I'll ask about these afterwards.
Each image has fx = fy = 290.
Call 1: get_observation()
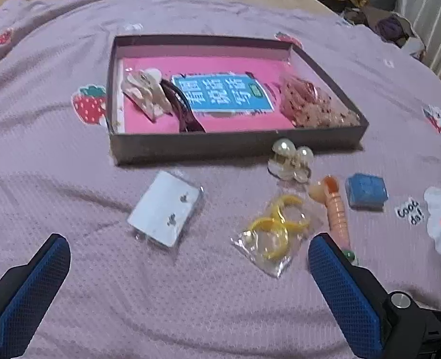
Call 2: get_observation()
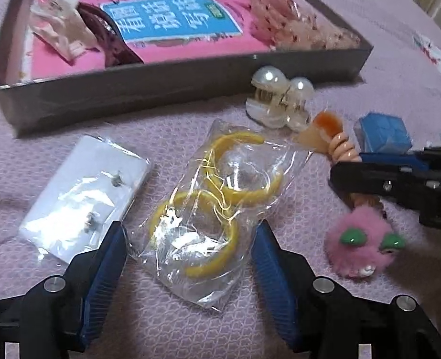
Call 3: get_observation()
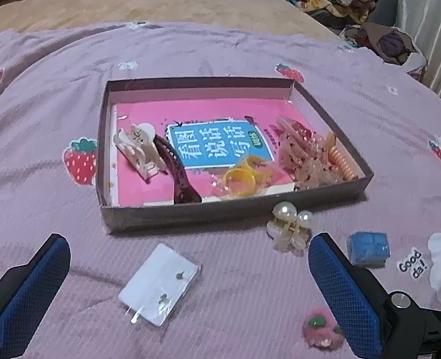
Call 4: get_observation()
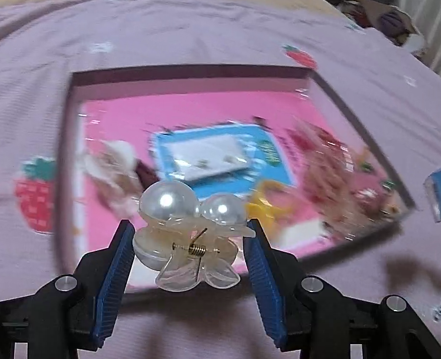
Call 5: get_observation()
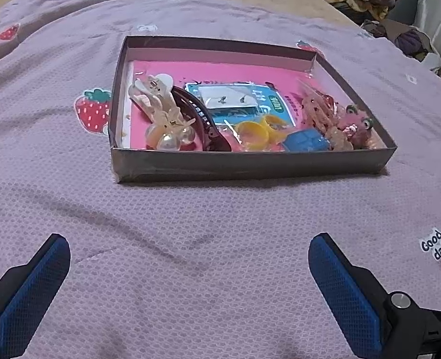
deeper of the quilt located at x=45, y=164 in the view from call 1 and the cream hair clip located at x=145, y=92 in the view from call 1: cream hair clip
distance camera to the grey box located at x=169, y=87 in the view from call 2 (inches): 6.6
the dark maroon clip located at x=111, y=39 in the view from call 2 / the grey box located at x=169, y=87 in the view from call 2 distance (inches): 2.2
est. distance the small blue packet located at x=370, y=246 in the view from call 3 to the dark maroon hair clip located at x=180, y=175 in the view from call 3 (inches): 8.2
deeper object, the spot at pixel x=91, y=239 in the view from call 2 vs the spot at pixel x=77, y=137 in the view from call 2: spot at pixel x=77, y=137 in the view from call 2
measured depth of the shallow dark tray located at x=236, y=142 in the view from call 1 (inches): 11.2
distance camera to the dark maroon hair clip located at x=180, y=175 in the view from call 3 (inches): 11.3
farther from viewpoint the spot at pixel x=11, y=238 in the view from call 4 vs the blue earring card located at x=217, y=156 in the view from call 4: blue earring card located at x=217, y=156 in the view from call 4
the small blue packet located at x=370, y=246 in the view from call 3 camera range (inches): 10.7
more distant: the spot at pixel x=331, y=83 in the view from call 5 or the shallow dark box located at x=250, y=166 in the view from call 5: spot at pixel x=331, y=83 in the view from call 5
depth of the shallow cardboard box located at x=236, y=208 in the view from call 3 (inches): 10.8
